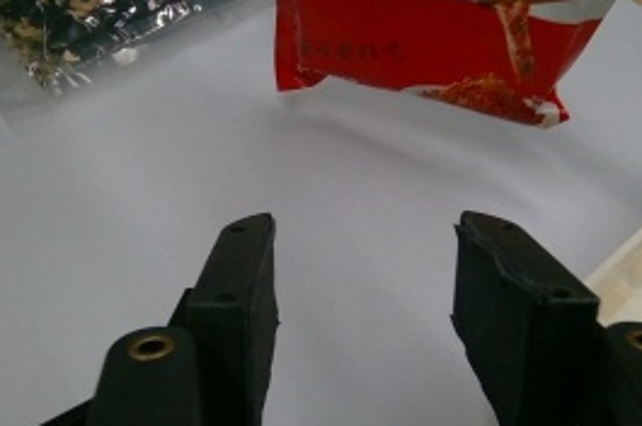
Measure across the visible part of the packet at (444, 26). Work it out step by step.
True span ≈ 14.1 cm
Endpoints: (277, 26), (599, 26)
Span in the image = 599 - 277 = 322 px
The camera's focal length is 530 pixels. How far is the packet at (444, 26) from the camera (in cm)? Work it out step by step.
Distance = focal length × true span / span in the image = 530 × 14.1 / 322 = 23.2 cm
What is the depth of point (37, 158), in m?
0.256
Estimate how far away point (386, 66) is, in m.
0.248
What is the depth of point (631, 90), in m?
0.336
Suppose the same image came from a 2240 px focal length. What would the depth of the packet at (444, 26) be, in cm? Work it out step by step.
Distance = focal length × true span / span in the image = 2240 × 14.1 / 322 = 98.1 cm
